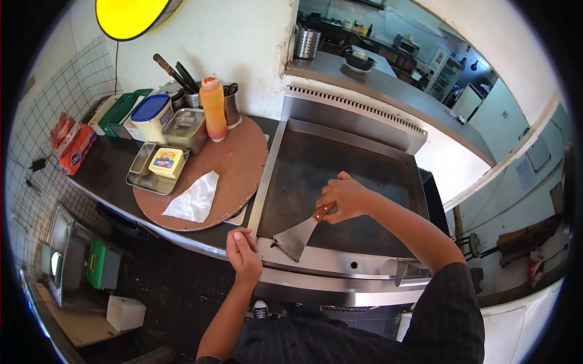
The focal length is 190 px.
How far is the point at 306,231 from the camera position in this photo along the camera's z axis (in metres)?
0.463

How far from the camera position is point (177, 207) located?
20.83 inches

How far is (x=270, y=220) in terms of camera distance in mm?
500

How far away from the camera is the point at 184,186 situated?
22.94 inches

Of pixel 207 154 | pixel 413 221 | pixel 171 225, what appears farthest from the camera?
pixel 207 154

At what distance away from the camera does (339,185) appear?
1.371 ft

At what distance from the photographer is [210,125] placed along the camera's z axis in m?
0.597

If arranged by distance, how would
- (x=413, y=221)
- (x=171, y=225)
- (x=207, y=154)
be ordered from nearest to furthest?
1. (x=413, y=221)
2. (x=171, y=225)
3. (x=207, y=154)

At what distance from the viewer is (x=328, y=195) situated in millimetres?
428

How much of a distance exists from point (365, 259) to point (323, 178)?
0.298m

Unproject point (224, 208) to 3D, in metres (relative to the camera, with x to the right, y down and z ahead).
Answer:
(-0.217, 0.063, 0.575)

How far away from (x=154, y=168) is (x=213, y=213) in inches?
11.27

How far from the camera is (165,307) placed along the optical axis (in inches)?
38.48

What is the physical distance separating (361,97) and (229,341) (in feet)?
2.880

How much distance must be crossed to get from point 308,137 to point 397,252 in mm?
503

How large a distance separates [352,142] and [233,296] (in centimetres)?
64.2

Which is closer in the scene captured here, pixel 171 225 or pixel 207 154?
pixel 171 225

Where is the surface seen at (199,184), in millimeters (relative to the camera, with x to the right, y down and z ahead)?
(-308, -18, 573)

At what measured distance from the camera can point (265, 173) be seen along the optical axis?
0.551 m

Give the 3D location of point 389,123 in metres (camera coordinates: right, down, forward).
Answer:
(0.375, -0.253, 0.607)

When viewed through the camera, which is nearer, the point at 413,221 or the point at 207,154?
the point at 413,221

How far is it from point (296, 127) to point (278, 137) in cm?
10.1
